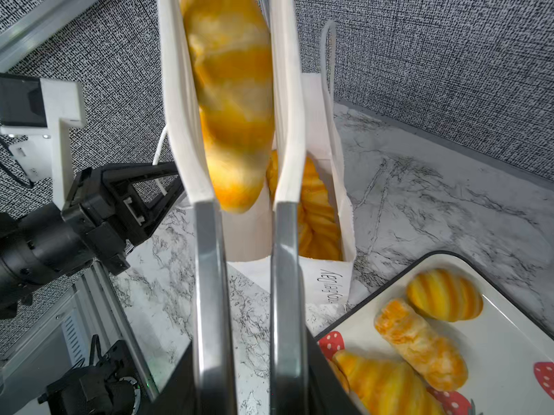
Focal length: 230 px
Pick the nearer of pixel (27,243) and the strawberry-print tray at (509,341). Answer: pixel (27,243)
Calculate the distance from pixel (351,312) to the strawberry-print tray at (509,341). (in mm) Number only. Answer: 204
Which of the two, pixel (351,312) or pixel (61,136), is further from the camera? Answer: pixel (351,312)
